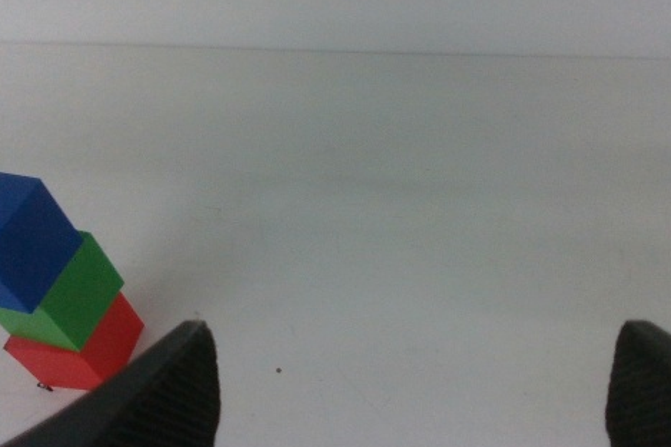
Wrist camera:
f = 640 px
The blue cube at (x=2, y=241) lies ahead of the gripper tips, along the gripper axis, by 18 centimetres.
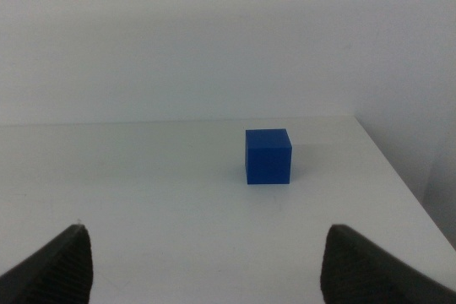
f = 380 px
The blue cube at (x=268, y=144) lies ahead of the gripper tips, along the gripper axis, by 31 centimetres.
